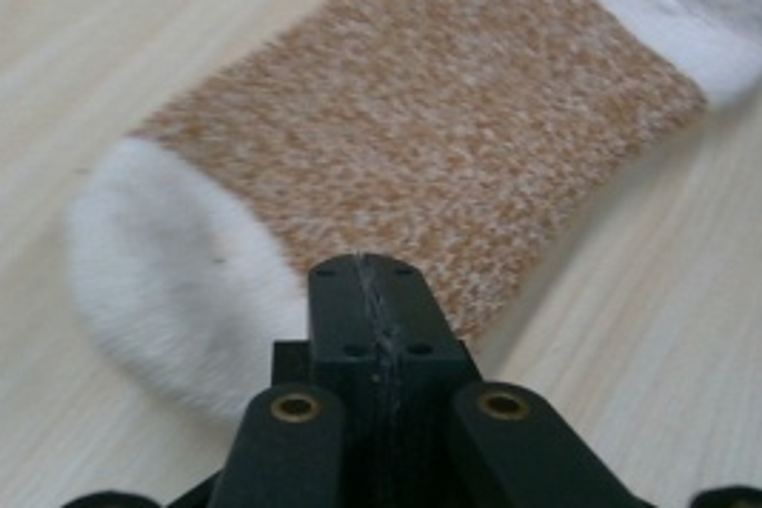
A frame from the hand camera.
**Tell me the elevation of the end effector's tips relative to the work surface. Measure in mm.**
48 mm

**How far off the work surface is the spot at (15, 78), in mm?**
0 mm

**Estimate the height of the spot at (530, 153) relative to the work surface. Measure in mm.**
19 mm

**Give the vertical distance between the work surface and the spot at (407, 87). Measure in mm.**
18 mm

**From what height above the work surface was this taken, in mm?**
154 mm

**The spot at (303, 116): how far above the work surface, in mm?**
17 mm

